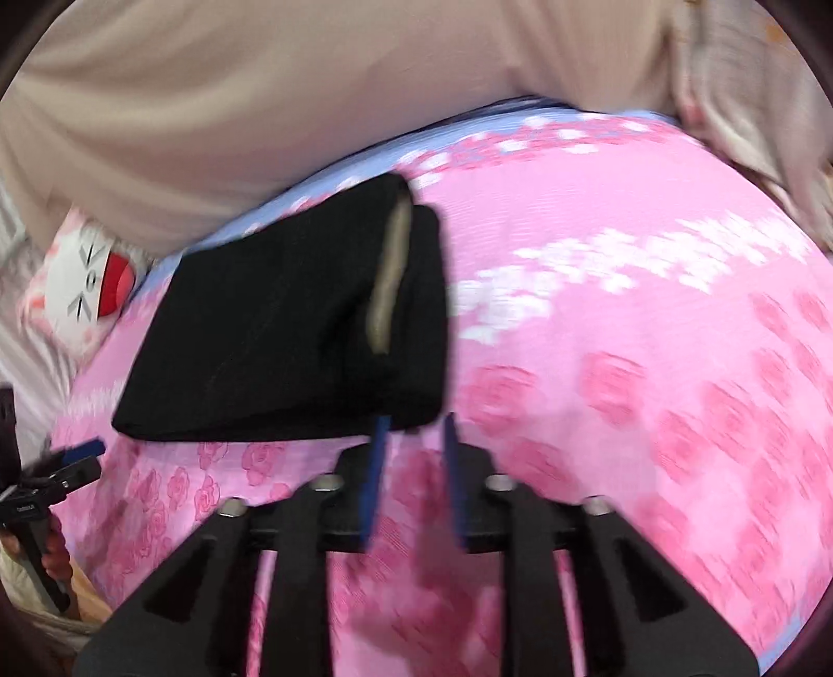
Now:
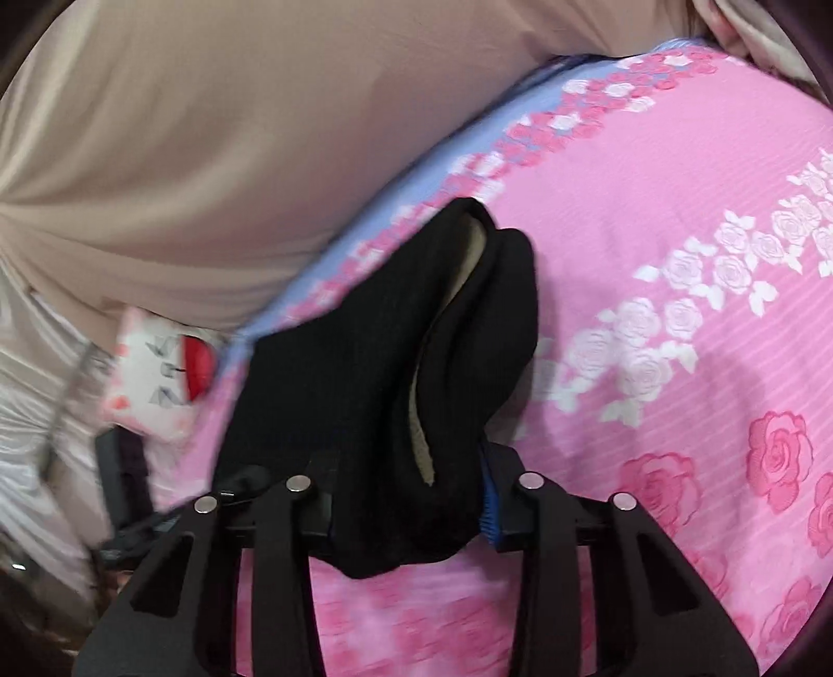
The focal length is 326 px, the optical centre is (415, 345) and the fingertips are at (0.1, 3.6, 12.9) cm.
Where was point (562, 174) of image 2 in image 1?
[491, 181]
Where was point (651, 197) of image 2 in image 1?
[552, 209]
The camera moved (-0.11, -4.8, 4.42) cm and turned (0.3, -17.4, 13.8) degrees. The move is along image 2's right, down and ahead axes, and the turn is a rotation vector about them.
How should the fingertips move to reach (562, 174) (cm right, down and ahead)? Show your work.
Same point in image 1: (491, 181)
Lens distortion: too large to triangulate
Depth ≈ 21.2 cm
Right of the camera ≈ 11.6 cm
Down from the camera ≈ -13.5 cm
Offset = (right, down, depth) − fingertips = (11.6, -13.5, 21.2) − (0.1, 3.6, 12.9) = (11.5, -17.1, 8.3) cm
Between the fingers? no
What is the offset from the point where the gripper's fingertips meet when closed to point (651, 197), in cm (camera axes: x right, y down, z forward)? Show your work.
Same point in image 1: (552, 209)
Lens distortion: too large to triangulate
Depth ≈ 14.4 cm
Right of the camera ≈ 14.4 cm
Down from the camera ≈ -9.0 cm
Offset = (right, down, depth) − fingertips = (14.4, -9.0, 14.4) − (0.1, 3.6, 12.9) = (14.3, -12.6, 1.5) cm
Between the fingers? no
